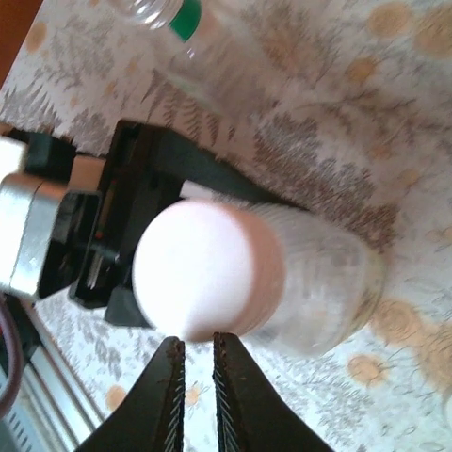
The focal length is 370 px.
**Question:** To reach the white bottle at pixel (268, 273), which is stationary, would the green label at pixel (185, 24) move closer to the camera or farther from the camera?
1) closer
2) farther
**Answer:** 1

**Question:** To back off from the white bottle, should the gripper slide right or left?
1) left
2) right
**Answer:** 1

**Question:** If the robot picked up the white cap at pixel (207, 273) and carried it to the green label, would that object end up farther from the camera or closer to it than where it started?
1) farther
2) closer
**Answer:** 1

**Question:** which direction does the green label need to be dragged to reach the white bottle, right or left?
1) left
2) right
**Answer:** 2

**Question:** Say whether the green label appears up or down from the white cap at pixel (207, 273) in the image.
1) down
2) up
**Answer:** 2

